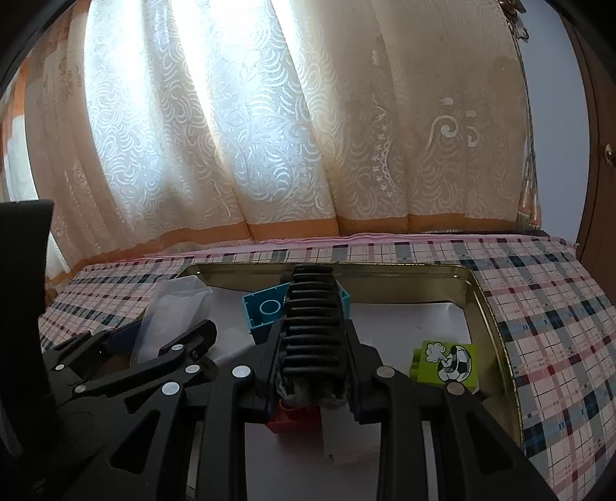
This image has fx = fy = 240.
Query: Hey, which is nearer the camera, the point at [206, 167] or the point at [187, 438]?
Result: the point at [187, 438]
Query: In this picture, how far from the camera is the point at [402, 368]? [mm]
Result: 153 mm
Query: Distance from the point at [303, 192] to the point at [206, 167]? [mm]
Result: 152 mm
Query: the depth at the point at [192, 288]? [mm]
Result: 163 mm
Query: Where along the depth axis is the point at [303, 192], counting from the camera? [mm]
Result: 318 mm
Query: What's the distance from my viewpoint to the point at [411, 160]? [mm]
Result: 271 mm
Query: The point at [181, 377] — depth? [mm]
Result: 77 mm
